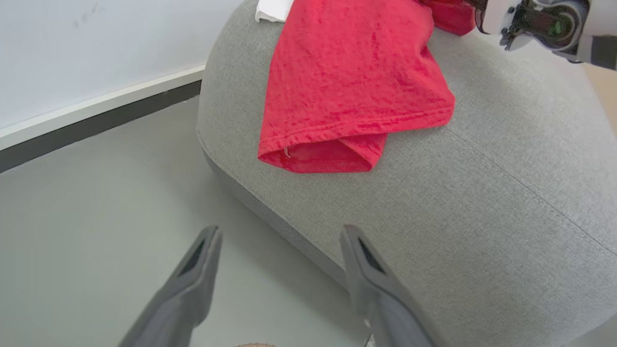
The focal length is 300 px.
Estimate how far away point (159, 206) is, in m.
0.51
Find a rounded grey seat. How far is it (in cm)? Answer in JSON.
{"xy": [521, 221], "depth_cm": 26.9}
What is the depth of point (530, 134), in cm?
28.3
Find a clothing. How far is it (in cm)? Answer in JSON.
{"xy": [351, 83], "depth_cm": 27.8}
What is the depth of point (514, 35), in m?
0.26
